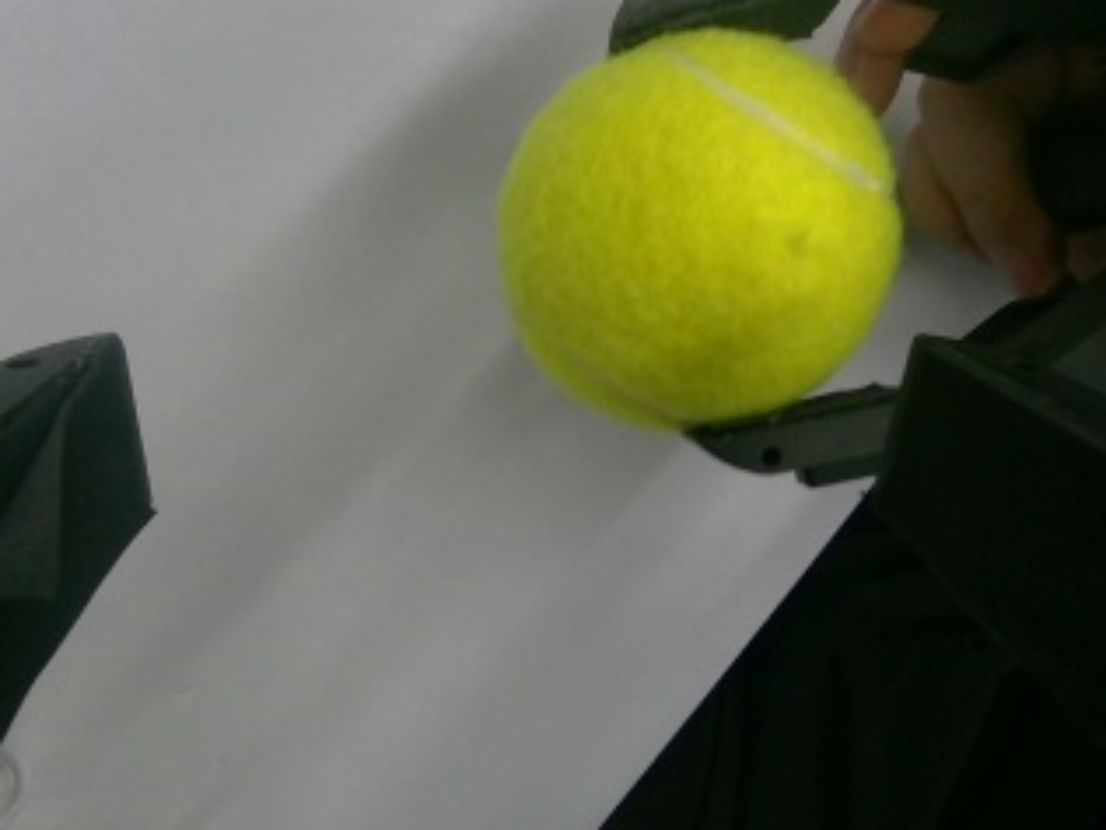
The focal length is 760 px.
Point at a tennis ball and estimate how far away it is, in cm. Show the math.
Pixel: (698, 215)
Edge pixels: (500, 261), (890, 196)
Size in the image = sqrt((890 - 500)**2 + (261 - 196)**2) = 395 px
Real size ~ 5.8 cm
Depth = focal length * real size / size in the image = 760 * 5.8 / 395 = 11.2 cm
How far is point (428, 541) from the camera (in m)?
0.20
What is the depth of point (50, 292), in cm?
17.7
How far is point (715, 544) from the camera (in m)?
0.22
